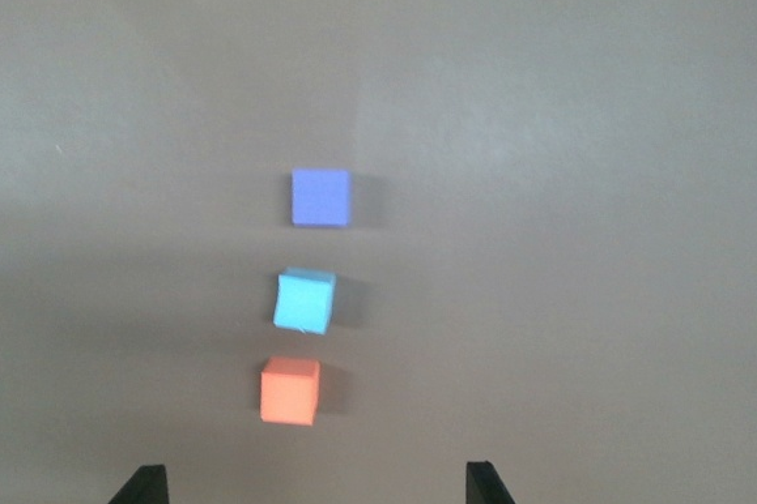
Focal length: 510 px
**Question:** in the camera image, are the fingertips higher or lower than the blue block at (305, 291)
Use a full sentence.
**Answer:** The fingertips are lower in the camera image.

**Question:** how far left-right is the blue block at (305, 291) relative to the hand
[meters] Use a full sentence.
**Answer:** The lateral move that lines the hand up with the blue block at (305, 291) is 0.038 m to the left.

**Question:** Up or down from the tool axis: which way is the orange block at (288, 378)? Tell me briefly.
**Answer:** Go down.

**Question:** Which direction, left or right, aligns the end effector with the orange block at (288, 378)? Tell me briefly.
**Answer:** The orange block at (288, 378) lies to the gripper's left.

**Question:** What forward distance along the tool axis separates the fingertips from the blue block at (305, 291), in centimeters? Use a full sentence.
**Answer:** The along-axis distance from the fingertips to the blue block at (305, 291) works out to 42.9 cm.

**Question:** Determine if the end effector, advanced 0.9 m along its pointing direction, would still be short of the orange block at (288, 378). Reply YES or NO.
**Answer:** NO

